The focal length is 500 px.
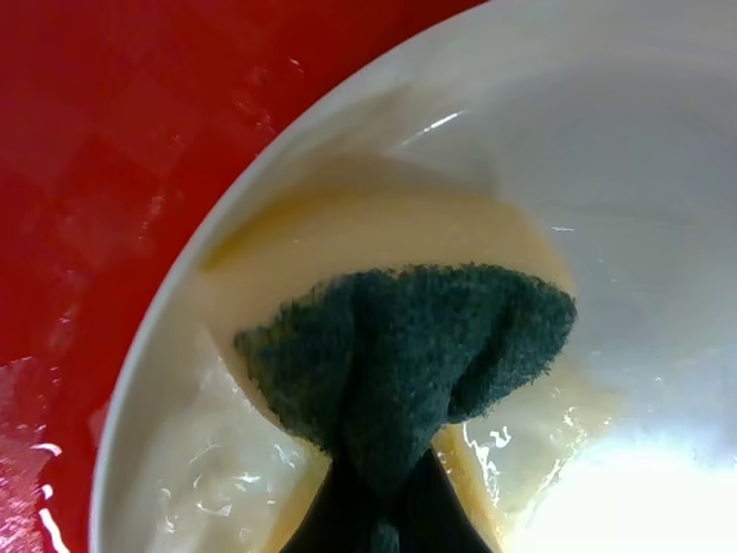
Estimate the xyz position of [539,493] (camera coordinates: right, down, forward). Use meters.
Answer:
(0.037, 0.047, 0.106)

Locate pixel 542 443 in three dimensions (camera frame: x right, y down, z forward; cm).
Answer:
(3.7, 3.5, 10.3)

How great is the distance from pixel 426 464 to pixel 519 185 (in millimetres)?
52

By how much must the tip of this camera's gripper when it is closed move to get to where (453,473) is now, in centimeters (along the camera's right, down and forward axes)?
(1.4, 0.6, 0.5)

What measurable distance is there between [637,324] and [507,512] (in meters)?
0.049

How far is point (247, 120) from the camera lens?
8.5 centimetres

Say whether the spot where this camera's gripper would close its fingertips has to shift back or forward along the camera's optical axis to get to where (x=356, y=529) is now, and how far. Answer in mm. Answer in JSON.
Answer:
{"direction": "back", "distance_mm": 34}

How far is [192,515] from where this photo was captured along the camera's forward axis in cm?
9.7

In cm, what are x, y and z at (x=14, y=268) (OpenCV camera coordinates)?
(-5.8, -0.1, 8.5)

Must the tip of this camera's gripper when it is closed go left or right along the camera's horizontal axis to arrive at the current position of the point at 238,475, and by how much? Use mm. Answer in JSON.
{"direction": "left", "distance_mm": 28}

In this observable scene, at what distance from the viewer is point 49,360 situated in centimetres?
8.9

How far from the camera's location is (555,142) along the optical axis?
0.088 metres

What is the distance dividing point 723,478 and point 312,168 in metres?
0.118

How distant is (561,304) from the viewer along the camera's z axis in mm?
95

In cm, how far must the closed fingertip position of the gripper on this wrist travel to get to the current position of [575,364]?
4.2

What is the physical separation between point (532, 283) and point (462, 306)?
0.015 m

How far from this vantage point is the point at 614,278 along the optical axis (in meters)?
0.098

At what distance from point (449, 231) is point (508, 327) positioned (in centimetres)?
2.1

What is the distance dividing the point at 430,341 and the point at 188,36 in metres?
0.064

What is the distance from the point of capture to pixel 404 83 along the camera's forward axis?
8.2 cm

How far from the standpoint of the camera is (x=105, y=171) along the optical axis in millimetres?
83

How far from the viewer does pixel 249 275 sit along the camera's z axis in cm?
8.7
